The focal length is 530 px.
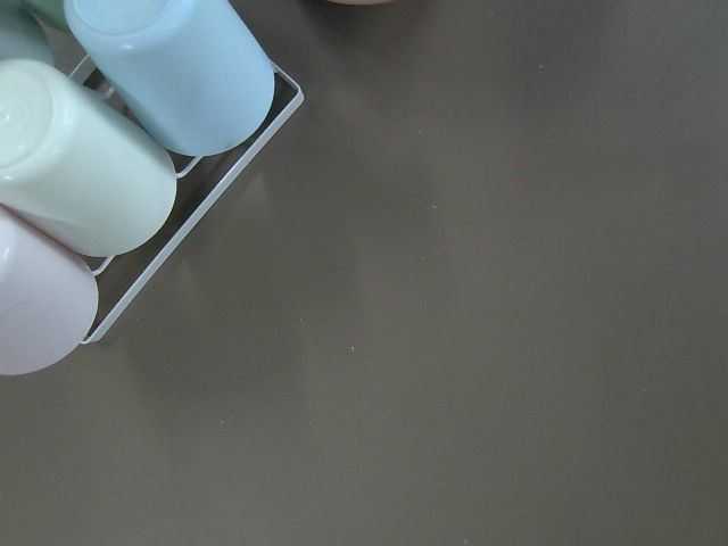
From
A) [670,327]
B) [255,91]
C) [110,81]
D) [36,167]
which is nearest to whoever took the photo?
[36,167]

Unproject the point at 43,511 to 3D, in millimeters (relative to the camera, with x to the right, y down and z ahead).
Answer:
(-226, 166, 370)

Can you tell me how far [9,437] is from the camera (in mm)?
371

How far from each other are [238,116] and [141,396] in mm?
228

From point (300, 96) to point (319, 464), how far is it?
0.822 feet

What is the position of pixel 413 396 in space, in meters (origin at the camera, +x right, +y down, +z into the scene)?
(0.033, 0.081, 0.357)

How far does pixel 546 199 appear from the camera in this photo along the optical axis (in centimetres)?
35.4

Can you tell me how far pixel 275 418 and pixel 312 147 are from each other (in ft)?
0.61

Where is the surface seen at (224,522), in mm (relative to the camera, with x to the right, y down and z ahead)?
(-96, 169, 362)

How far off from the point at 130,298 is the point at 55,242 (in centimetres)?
17.0

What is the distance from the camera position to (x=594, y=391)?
1.152ft

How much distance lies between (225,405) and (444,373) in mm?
151

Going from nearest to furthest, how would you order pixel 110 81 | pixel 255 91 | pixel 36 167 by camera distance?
pixel 36 167, pixel 110 81, pixel 255 91

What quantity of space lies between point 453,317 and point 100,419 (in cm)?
25.4

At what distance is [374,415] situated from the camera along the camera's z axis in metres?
0.36

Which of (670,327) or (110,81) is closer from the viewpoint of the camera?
(110,81)

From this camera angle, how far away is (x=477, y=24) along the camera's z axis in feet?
1.17

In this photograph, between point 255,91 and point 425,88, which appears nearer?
point 255,91

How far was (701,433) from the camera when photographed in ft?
1.14

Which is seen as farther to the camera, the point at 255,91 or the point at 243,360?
the point at 243,360

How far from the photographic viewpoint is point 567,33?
1.164ft

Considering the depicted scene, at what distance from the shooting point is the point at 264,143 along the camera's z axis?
14.24 inches

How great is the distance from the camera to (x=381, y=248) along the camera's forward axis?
359 mm
